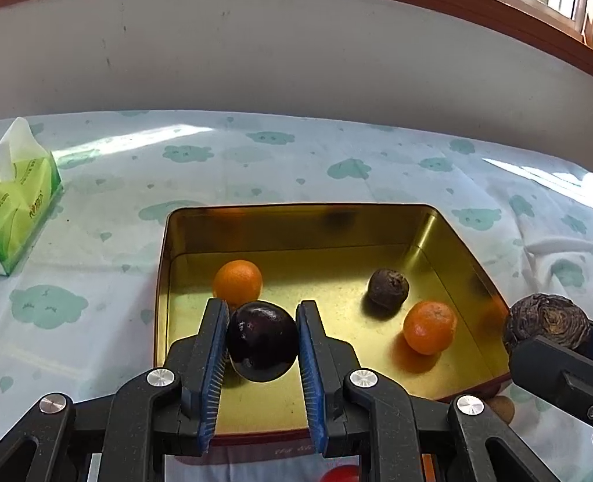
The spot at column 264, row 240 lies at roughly 300 mm from the camera.
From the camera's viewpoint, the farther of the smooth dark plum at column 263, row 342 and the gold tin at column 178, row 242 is the gold tin.
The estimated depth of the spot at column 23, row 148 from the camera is 247 mm.
